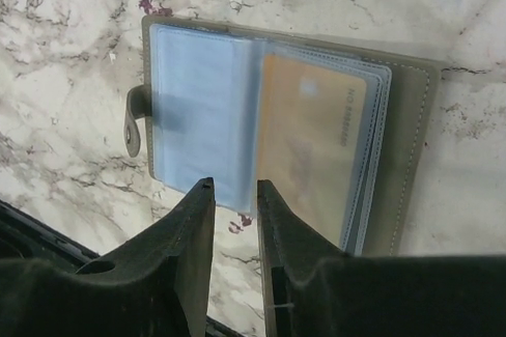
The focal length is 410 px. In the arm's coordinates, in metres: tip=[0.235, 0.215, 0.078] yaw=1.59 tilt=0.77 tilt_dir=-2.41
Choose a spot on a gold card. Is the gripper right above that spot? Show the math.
Gold card: pixel (311, 106)
Going straight down, the gripper lands at: (300, 146)
Gap right in the image ~ 0.004 m
Gap up in the image ~ 0.019 m
Image right, in the arm's axes = (cos(yaw), sin(yaw)) = (cos(1.59), sin(1.59)) = (-0.019, 1.000)
Image up, in the arm's axes = (-sin(yaw), cos(yaw)) = (-1.000, -0.019)
Move = gap right * image right + gap up * image up = 0.004 * (-0.019, 1.000) + 0.019 * (-1.000, -0.019) = (-0.019, 0.004) m
Target = tip + move = (0.235, 0.215) + (-0.019, 0.004) = (0.216, 0.219) m
Distance to move = sqrt((-0.019)**2 + 0.004**2) = 0.019 m
Lined up (within 0.02 m)? 0.019 < 0.02, so yes
